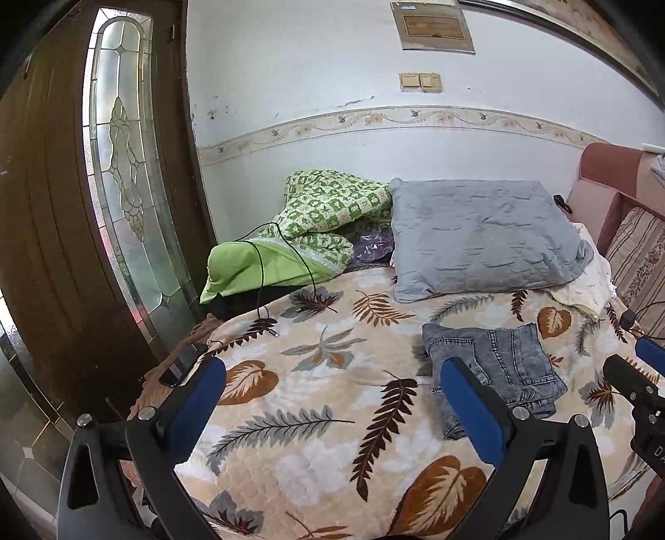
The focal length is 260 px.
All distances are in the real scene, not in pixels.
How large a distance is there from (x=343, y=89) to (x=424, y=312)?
92.2 centimetres

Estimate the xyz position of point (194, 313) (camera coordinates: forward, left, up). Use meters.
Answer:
(1.041, 0.626, -0.126)

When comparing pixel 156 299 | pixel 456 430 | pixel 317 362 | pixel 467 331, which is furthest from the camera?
pixel 156 299

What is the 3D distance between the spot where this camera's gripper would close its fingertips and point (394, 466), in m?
0.27

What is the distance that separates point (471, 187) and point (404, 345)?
0.54 meters

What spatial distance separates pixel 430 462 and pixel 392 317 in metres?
0.36

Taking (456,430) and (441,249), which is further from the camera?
(441,249)

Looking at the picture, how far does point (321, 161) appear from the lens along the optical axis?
993 millimetres

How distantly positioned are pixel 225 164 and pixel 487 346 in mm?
1265

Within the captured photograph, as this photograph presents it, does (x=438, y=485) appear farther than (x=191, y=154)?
No

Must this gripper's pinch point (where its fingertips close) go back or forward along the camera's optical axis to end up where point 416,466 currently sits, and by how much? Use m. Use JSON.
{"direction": "forward", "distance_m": 0.139}

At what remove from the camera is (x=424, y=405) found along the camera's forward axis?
36.2cm

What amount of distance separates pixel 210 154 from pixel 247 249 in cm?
79.7

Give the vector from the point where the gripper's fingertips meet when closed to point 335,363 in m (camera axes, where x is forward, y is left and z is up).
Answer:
(0.346, -0.008, -0.115)

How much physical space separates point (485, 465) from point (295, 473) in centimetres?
26.9

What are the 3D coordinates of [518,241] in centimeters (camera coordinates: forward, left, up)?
(55.8, -51.8, 12.4)

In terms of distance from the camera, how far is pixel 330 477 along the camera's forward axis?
10.81 inches

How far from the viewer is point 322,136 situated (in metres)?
0.94

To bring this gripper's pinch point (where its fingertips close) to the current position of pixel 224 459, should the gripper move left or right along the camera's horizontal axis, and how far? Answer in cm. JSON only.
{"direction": "left", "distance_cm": 16.4}

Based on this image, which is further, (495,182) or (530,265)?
(495,182)

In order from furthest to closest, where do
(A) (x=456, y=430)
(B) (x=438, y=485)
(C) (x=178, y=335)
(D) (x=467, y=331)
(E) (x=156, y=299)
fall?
(C) (x=178, y=335)
(E) (x=156, y=299)
(D) (x=467, y=331)
(A) (x=456, y=430)
(B) (x=438, y=485)

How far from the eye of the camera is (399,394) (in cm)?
39.0

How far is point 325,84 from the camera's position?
824 millimetres

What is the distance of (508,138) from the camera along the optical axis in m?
0.75

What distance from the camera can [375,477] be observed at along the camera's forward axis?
0.27 m

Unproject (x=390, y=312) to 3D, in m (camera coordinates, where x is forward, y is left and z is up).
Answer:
(0.617, -0.147, -0.065)

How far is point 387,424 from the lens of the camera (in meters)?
0.34
